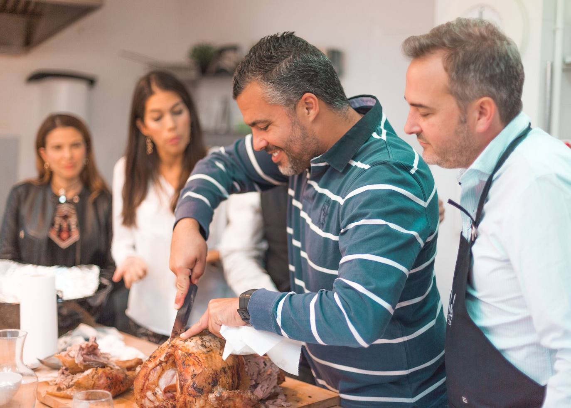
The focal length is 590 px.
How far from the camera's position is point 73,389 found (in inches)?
53.1

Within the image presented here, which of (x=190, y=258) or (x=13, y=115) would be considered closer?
(x=190, y=258)

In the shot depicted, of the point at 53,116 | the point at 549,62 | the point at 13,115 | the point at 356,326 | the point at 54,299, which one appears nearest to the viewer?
the point at 356,326

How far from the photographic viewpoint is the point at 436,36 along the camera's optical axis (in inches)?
42.3

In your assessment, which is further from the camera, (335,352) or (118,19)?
(118,19)

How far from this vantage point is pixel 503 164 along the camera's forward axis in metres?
1.02

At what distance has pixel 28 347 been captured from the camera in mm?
1537

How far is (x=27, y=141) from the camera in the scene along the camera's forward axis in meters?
4.50

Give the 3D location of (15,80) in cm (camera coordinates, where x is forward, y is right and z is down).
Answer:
(444, -203, -93)

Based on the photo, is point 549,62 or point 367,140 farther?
point 549,62

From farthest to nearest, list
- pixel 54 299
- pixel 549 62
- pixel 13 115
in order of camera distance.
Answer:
pixel 13 115, pixel 549 62, pixel 54 299

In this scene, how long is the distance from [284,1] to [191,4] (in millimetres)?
1238

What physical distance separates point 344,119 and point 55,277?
3.05 feet

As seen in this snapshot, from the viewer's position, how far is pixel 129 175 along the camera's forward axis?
2.39 metres

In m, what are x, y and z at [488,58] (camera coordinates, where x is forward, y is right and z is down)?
(1.02, 0.35, -0.25)

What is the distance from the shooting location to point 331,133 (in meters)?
1.38

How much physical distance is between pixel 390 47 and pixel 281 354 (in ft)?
8.83

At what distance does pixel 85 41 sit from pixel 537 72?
3.70 m

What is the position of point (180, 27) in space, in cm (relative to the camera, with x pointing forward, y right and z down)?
(529, -94, -158)

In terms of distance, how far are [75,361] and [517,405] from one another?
0.99 meters

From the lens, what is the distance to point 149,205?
233 cm

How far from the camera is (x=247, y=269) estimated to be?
200 cm

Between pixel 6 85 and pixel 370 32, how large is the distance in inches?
107
